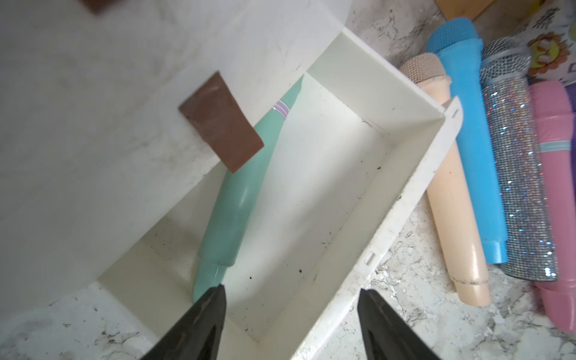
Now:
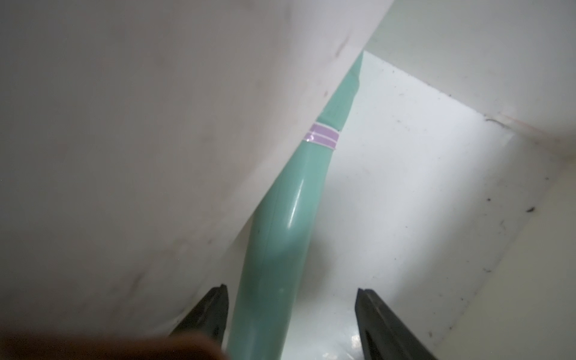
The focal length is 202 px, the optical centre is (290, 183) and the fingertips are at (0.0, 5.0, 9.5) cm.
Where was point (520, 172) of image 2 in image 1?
[375, 149]
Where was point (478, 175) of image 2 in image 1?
[357, 148]
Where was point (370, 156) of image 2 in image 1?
[304, 129]
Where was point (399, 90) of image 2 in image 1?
[323, 98]
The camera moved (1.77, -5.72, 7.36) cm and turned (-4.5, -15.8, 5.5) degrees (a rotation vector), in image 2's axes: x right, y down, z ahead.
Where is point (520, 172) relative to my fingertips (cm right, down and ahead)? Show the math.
In image 1: (375, 149)
Lens distortion: small
Corrected for the turn = (375, 149) rotated by (4.5, 15.8, -5.5) degrees = (448, 112)
Shift in x = 448 - 520 = -72 px
Pixels from centre = 448 - 290 = 158 px
Depth = (focal length * move right - pixels from centre * move ahead) / shift = (202 * 1.77 - 158 * 7.36) / (-72) = (357.54 - 1162.88) / (-72) = -805.34 / (-72) = 11.2 cm
Right of the camera = (x - centre x) * depth / focal length = (520 - 290) * 11.2 / 202 = 12.8 cm
Down from the camera = (y - centre y) * depth / focal length = (172 - 183) * 11.2 / 202 = -0.6 cm
Offset = (right, down, depth) - fingertips = (12.8, -0.6, 11.2) - (0.0, 5.0, 9.5) = (12.8, -5.6, 1.7) cm
Is that point where the fingertips would close? no
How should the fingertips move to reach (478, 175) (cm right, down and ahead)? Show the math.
In image 1: (357, 148)
Lens distortion: small
Corrected for the turn = (357, 148) rotated by (4.5, 15.8, -5.5) degrees = (424, 115)
Shift in y = 115 - 175 = -60 px
Pixels from centre = 115 - 183 = -68 px
Depth = (focal length * move down - pixels from centre * move ahead) / shift = (202 * (-5.72) - (-68) * 7.36) / (-60) = (-1155.44 - (-500.48)) / (-60) = -654.96 / (-60) = 10.9 cm
Right of the camera = (x - centre x) * depth / focal length = (478 - 290) * 10.9 / 202 = 10.1 cm
Down from the camera = (y - centre y) * depth / focal length = (175 - 183) * 10.9 / 202 = -0.4 cm
Offset = (right, down, depth) - fingertips = (10.1, -0.4, 10.9) - (0.0, 5.0, 9.5) = (10.1, -5.4, 1.4) cm
Is that point where the fingertips would close? no
